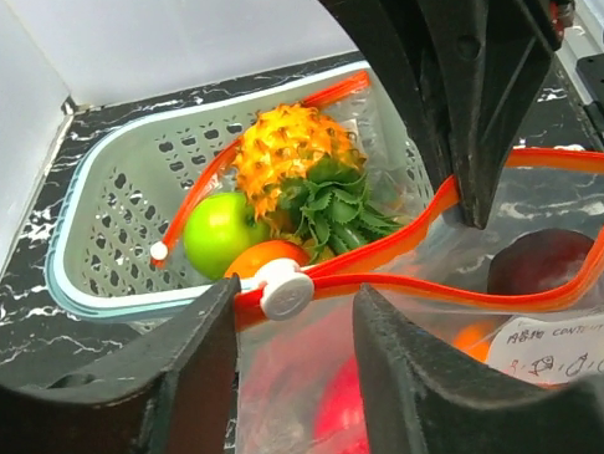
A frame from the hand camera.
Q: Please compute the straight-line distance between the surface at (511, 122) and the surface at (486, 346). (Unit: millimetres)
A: It comes to 95mm.
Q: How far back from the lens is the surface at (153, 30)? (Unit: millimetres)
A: Maybe 751mm.
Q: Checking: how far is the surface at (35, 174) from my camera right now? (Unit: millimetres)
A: The surface at (35, 174) sits about 724mm away.
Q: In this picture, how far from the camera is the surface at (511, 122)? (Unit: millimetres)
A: 204mm or so.
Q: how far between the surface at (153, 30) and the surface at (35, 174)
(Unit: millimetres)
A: Approximately 283mm.
